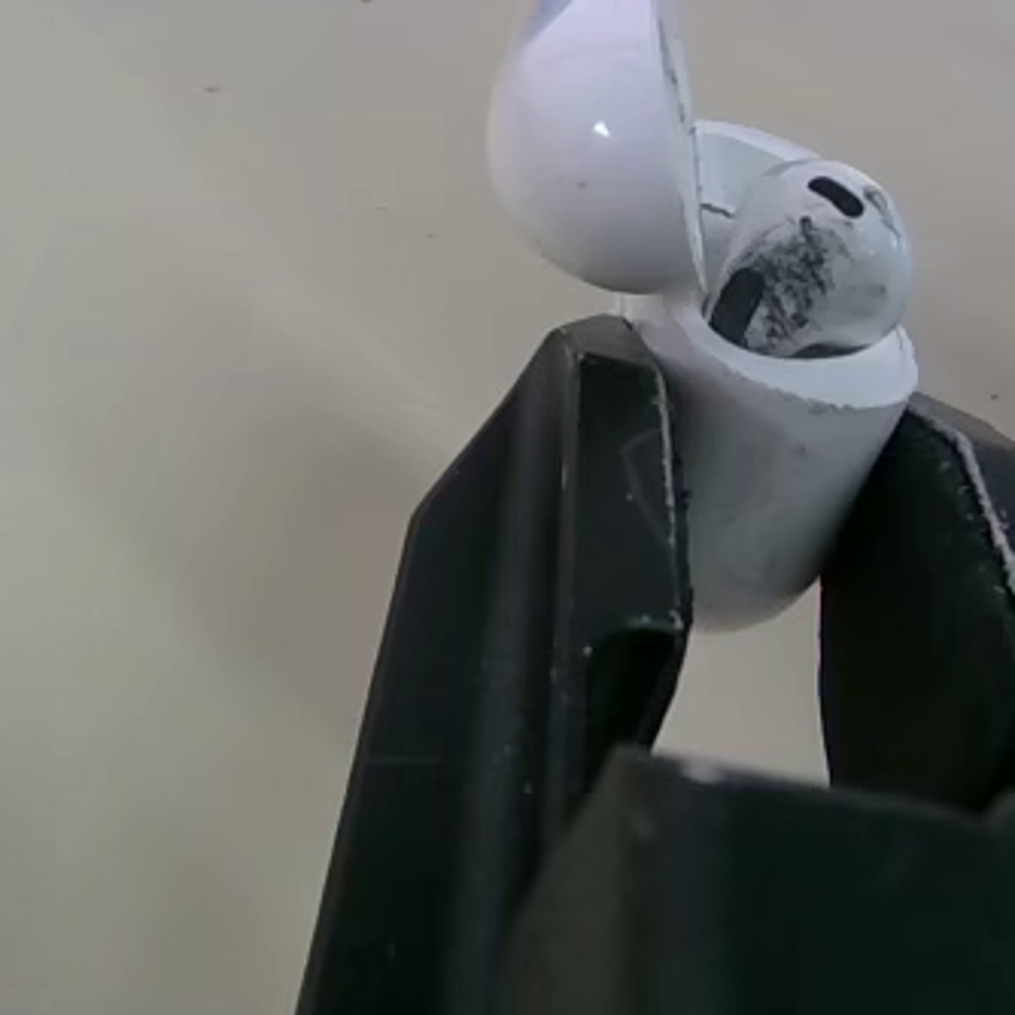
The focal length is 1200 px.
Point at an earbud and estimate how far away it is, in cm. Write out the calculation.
Location: (815, 265)
Edge pixels: (731, 241), (907, 285)
Size in the image = √((907 - 731)² + (285 - 241)²) = 181 px
Real size ≈ 1.2 cm
Distance from the camera = focal length · real size / size in the image = 1200 · 1.2 / 181 = 8.0 cm
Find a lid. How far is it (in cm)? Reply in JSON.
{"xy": [594, 150], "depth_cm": 7.0}
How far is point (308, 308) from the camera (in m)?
0.208
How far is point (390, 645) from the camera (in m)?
0.068
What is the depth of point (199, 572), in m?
0.158
